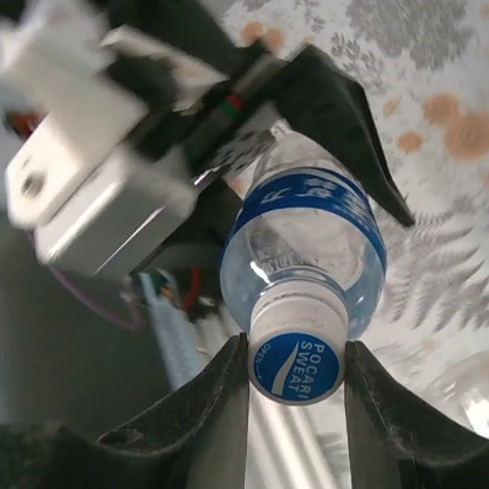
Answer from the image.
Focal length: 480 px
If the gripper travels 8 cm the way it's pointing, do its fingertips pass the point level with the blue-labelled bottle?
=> Yes.
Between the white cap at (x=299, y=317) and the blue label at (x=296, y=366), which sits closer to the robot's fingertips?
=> The white cap.
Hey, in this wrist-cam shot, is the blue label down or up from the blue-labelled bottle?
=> Down.
